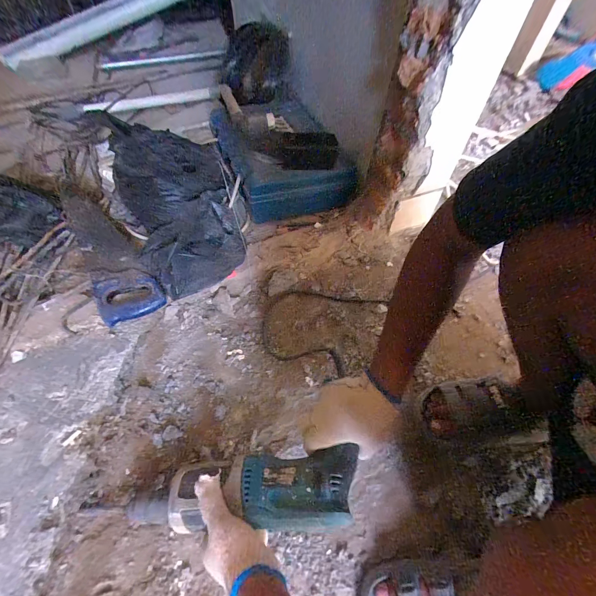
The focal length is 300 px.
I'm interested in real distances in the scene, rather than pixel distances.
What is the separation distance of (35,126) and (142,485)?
1.249 meters

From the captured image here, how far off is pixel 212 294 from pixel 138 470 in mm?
363

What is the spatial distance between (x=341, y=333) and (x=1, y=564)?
64.4 cm

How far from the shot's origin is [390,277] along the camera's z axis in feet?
2.532

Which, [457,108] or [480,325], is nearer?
[457,108]

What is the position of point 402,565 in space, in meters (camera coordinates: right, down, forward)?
(0.157, 0.404, 0.460)

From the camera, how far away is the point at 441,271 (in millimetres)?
389

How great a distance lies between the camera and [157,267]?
66.5 cm

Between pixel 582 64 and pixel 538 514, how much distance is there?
1.904 meters

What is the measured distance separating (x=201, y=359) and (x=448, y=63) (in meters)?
0.703

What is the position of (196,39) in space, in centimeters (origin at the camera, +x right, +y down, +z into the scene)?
(-53.6, -136.2, 160.3)

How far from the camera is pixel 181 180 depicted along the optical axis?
698mm

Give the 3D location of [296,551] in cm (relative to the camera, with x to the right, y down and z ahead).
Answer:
(-0.2, 38.6, 46.5)

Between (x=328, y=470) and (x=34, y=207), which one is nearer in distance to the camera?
(x=328, y=470)

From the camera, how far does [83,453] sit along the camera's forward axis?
0.517 metres

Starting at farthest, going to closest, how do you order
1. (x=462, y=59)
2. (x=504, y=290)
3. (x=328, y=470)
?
1. (x=462, y=59)
2. (x=328, y=470)
3. (x=504, y=290)

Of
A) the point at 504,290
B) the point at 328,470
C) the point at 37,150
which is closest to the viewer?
the point at 504,290

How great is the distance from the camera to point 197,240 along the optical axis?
70.0cm

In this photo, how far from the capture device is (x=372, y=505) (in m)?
0.503

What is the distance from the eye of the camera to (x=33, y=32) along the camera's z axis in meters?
1.434

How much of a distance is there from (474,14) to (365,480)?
752 millimetres

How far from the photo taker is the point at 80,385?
22.71 inches

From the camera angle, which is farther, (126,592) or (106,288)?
(106,288)
